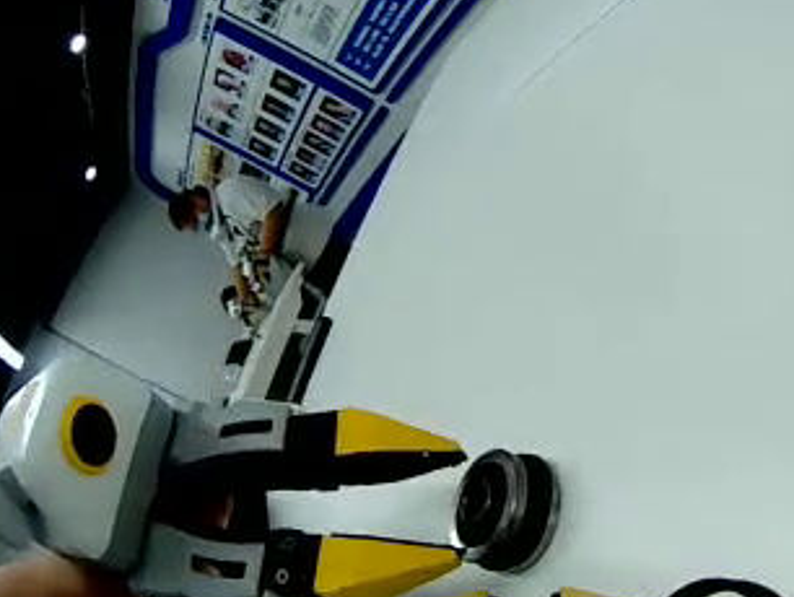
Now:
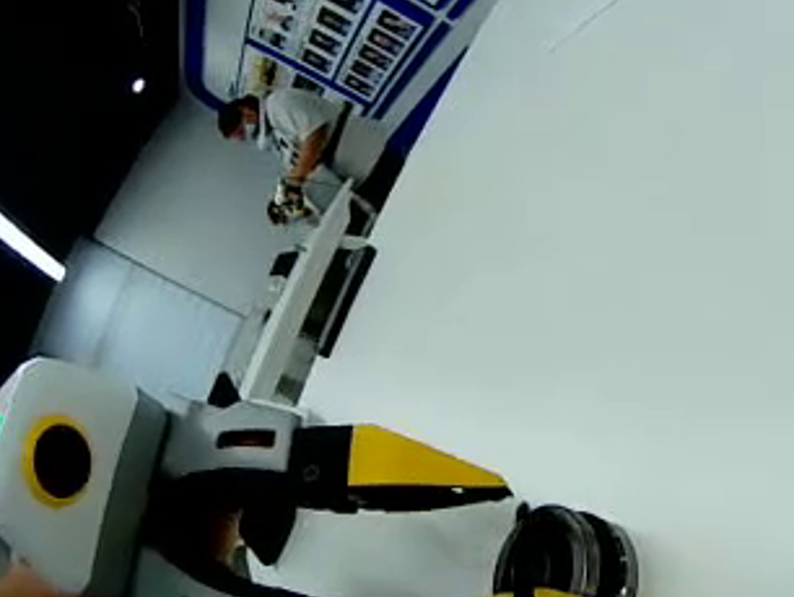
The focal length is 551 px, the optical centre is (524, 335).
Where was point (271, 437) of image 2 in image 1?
[268, 424]
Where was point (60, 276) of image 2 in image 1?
[19, 364]
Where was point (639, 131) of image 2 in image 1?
[548, 182]
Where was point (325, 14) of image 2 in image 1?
[269, 101]
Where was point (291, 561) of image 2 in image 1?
out of view
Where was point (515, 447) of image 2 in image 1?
[462, 437]
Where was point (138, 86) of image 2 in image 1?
[90, 174]
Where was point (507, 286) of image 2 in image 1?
[450, 321]
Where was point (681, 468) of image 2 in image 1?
[584, 410]
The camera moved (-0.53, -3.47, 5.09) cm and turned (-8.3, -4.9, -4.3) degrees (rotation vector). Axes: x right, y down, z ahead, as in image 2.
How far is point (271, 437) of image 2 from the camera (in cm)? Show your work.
In image 1: (268, 424)
Lens distortion: too large to triangulate
Depth by eye ~ 16.4 cm
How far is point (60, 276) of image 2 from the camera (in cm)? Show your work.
In image 1: (19, 364)
Lens distortion: too large to triangulate
Depth by eye ~ 314.8 cm
